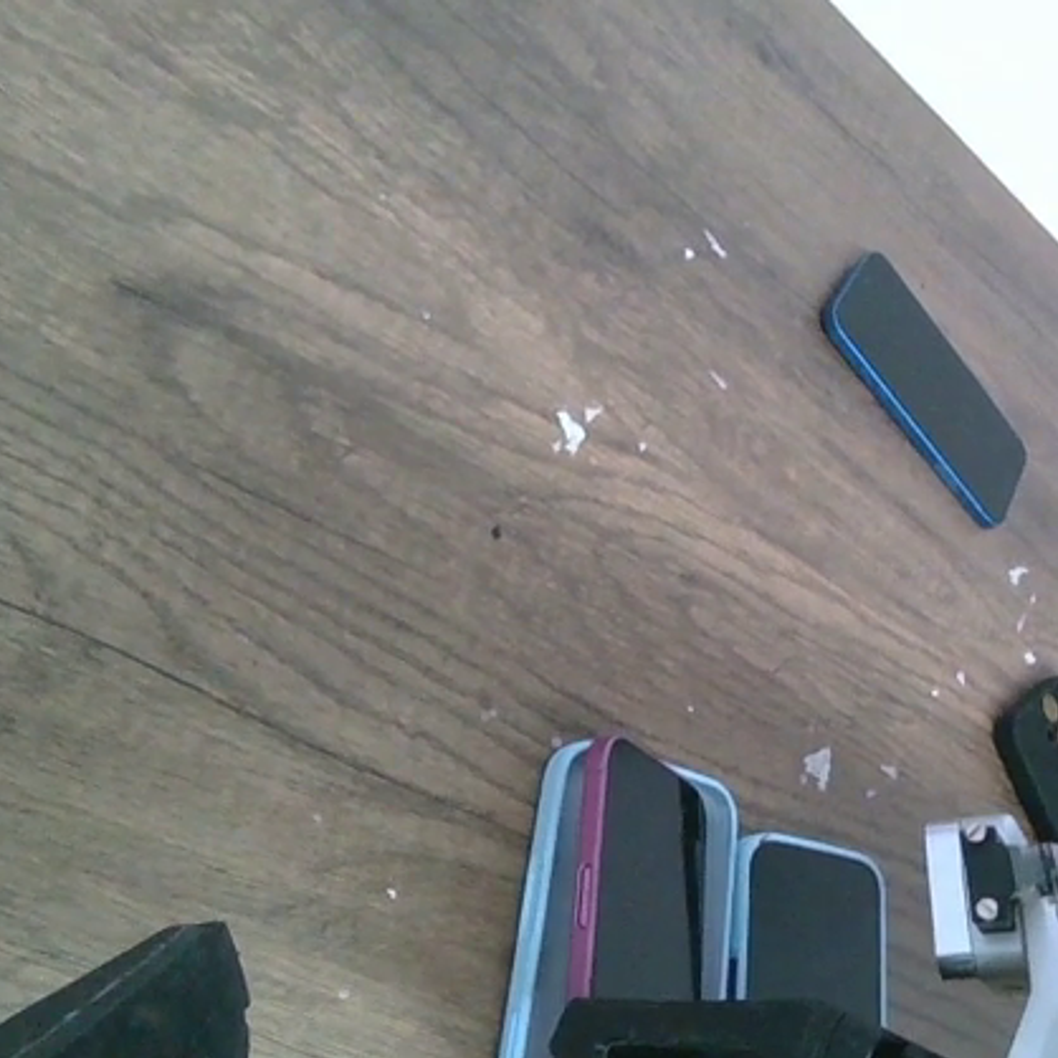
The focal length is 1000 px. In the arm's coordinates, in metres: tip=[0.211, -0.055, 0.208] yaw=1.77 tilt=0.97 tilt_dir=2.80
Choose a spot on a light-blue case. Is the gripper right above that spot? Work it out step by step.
Light-blue case: pixel (540, 963)
Spot straight below the gripper: (198, 980)
Error right in the picture ≈ 0.094 m
Error up in the picture ≈ 0.004 m
Picture right, in the arm's axes = (cos(yaw), sin(yaw)) = (cos(1.77), sin(1.77)) = (-0.198, 0.980)
Picture up, in the arm's axes = (-sin(yaw), cos(yaw)) = (-0.980, -0.198)
Move = error right × picture right + error up × picture up = 0.094 × (-0.198, 0.980) + 0.004 × (-0.980, -0.198) = (-0.023, 0.091) m
Goal = tip + move = (0.211, -0.055) + (-0.023, 0.091) = (0.188, 0.036) m
Length of the move = √((-0.023)² + 0.091²) = 0.094 m
Lined up (within 0.02 m)? 0.094 ≥ 0.02, so no
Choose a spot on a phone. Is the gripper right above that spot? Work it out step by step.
Phone: pixel (654, 874)
Spot straight below the gripper: (198, 980)
Error right in the picture ≈ 0.125 m
Error up in the picture ≈ 0.030 m
Picture right, in the arm's axes = (cos(yaw), sin(yaw)) = (cos(1.77), sin(1.77)) = (-0.198, 0.980)
Picture up, in the arm's axes = (-sin(yaw), cos(yaw)) = (-0.980, -0.198)
Move = error right × picture right + error up × picture up = 0.125 × (-0.198, 0.980) + 0.030 × (-0.980, -0.198) = (-0.054, 0.117) m
Goal = tip + move = (0.211, -0.055) + (-0.054, 0.117) = (0.157, 0.062) m
Length of the move = √((-0.054)² + 0.117²) = 0.129 m
Lined up (within 0.02 m)? 0.129 ≥ 0.02, so no
